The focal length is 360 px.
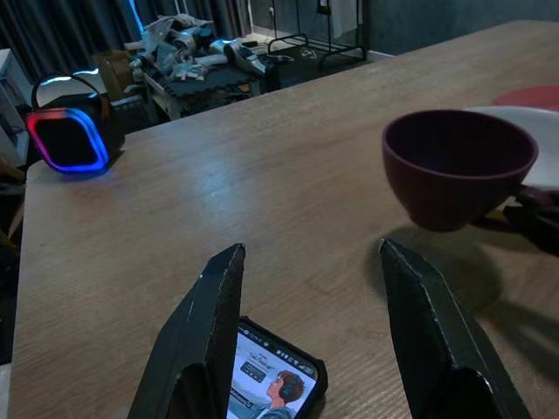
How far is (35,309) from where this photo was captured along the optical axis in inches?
11.29

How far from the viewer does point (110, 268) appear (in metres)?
0.315

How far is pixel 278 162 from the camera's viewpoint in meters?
0.435

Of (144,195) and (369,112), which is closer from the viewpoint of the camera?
(144,195)

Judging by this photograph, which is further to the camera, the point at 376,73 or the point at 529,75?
the point at 376,73

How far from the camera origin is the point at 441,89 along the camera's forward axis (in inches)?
22.67

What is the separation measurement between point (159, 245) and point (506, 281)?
11.23 inches

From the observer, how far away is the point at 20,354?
0.253m

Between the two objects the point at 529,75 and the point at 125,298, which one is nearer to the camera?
the point at 125,298

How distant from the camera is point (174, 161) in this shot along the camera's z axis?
0.466 m

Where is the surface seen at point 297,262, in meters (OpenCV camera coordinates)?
(0.012, 0.044, 0.295)

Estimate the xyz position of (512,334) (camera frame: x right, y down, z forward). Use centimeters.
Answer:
(14.1, 7.8, 22.1)

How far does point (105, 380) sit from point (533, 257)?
12.37 inches

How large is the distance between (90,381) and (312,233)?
0.648 feet

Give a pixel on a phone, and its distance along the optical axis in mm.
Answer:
[262, 376], 204 mm

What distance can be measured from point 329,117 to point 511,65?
36.1cm

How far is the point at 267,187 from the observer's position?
393mm

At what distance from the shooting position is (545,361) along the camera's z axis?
20.6 cm
